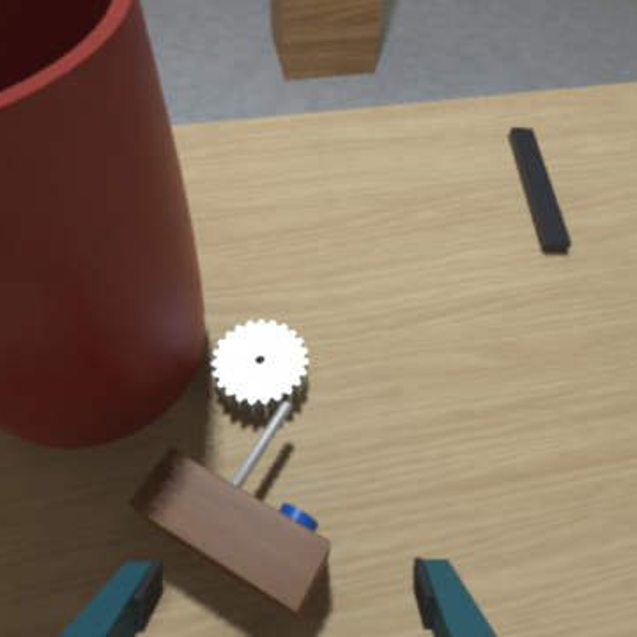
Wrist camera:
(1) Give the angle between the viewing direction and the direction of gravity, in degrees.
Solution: ~34 degrees
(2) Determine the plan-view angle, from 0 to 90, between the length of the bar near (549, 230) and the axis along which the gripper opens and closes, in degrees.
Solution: ~89 degrees
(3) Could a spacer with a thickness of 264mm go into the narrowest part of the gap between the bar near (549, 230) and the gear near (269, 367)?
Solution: no
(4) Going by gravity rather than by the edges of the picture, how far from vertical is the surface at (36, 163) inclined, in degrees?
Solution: ~0 degrees
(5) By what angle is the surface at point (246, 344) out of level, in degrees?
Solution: ~0 degrees
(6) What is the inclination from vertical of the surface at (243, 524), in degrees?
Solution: ~90 degrees
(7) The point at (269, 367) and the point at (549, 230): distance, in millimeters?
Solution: ~185mm
